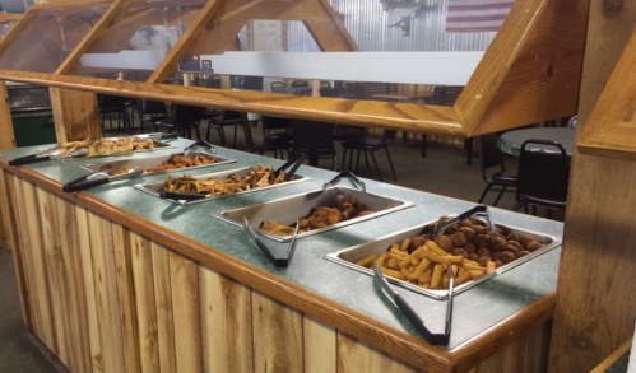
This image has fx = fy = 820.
the stainless steel tongs at x=413, y=313_width: 0.12 meters.
the metal serving pan at x=417, y=231 z distance from camera: 1.84 meters.
depth to the stainless steel tongs at x=413, y=313: 1.43 meters.
